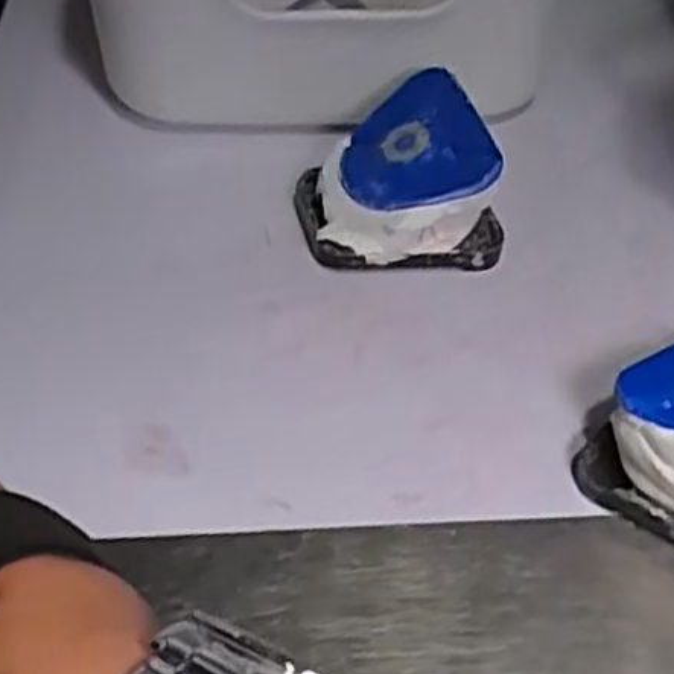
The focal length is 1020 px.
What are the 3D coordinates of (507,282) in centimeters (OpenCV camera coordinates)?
(6.1, -2.0, 36.2)

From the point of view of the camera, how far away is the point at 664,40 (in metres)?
0.485

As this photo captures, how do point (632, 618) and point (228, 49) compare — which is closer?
point (632, 618)

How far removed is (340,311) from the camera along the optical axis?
353 millimetres

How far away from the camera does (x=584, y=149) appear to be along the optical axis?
0.426 m

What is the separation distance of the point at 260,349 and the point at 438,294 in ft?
0.219

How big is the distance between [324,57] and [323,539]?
7.42 inches

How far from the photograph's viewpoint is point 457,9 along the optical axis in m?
0.374

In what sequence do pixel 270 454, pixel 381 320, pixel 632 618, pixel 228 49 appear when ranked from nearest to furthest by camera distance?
1. pixel 632 618
2. pixel 270 454
3. pixel 381 320
4. pixel 228 49

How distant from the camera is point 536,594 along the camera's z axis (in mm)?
277

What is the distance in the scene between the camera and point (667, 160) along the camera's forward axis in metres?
0.424

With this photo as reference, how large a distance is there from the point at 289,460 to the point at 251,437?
0.014 meters

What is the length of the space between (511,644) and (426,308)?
128mm

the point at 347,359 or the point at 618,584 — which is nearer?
the point at 618,584

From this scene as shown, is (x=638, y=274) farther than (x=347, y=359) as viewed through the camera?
Yes

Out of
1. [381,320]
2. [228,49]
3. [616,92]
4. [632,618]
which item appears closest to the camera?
[632,618]

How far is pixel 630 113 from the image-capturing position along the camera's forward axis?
0.445m

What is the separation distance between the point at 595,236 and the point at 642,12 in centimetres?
18.0

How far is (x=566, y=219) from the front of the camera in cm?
39.4

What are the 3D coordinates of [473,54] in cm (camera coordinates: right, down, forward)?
(5.4, -11.1, 39.8)

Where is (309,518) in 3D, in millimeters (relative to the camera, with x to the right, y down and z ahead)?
(-8, 52, 293)

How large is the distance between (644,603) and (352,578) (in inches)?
3.15

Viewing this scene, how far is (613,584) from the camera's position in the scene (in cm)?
28.0
